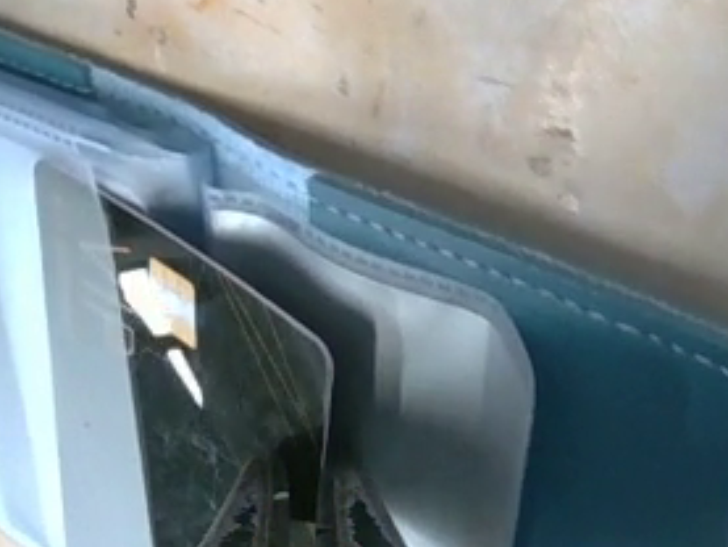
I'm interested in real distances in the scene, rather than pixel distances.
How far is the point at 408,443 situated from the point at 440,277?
0.074 feet

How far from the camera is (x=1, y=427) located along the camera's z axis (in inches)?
7.71

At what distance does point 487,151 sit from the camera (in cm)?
11.9

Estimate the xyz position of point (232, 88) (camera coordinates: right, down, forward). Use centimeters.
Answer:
(-1.6, -2.3, 14.1)

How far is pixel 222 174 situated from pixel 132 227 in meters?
0.015

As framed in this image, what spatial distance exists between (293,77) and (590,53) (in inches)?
1.55

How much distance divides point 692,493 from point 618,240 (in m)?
0.027

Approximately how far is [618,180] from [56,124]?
7.9 centimetres

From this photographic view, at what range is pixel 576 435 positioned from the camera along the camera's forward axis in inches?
4.78

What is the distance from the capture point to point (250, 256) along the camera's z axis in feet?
0.465

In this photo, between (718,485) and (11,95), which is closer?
(718,485)

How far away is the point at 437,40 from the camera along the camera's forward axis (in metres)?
0.117

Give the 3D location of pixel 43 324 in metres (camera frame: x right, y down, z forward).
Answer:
(-0.049, 0.008, 0.173)

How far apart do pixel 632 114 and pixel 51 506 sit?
0.133m

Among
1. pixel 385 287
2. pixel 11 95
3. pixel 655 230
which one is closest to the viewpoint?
pixel 655 230

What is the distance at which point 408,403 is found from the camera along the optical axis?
134mm

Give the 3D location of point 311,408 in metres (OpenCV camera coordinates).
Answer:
(-0.006, 0.016, 0.136)

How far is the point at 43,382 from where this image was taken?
0.180 meters

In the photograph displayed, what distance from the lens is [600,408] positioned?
118 mm

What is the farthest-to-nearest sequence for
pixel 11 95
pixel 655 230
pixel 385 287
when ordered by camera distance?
pixel 11 95, pixel 385 287, pixel 655 230

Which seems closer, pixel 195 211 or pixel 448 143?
pixel 448 143

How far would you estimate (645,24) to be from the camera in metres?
0.102

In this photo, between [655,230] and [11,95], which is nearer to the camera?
[655,230]
